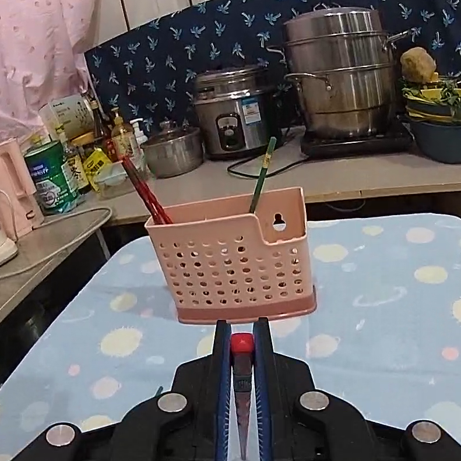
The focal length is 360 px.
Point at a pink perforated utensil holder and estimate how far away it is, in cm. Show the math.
Pixel: (235, 265)
Edges: (162, 270), (308, 249)
Apparent size = √((308 - 162)² + (270 - 249)²) = 148 px
Physical size ≈ 17.8 cm
Distance = focal length · physical size / apparent size = 360 · 17.8 / 148 = 43.3 cm
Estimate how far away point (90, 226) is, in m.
0.746
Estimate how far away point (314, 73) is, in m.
0.766
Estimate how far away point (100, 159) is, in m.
1.123
